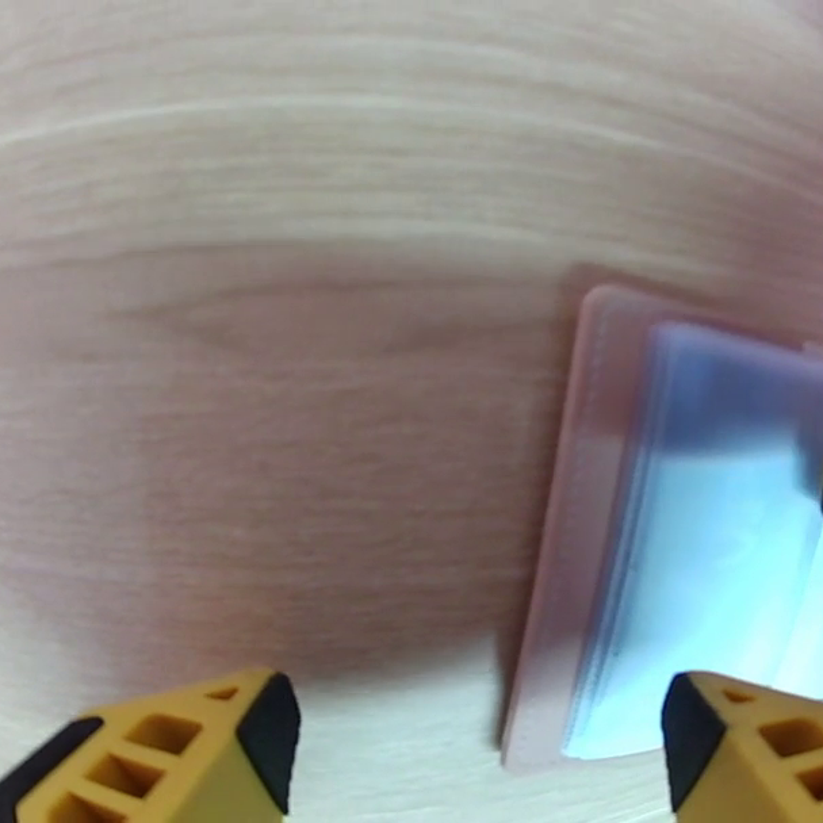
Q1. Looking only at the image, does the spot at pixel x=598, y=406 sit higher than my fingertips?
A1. Yes.

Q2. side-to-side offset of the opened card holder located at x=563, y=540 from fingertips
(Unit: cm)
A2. From here, 1.6 centimetres to the right.

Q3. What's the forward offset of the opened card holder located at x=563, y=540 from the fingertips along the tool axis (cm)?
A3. Something like 2.9 centimetres.

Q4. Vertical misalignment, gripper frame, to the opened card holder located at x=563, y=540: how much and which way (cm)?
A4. A correction of 1.3 centimetres up.

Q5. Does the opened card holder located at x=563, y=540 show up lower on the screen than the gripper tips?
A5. No.

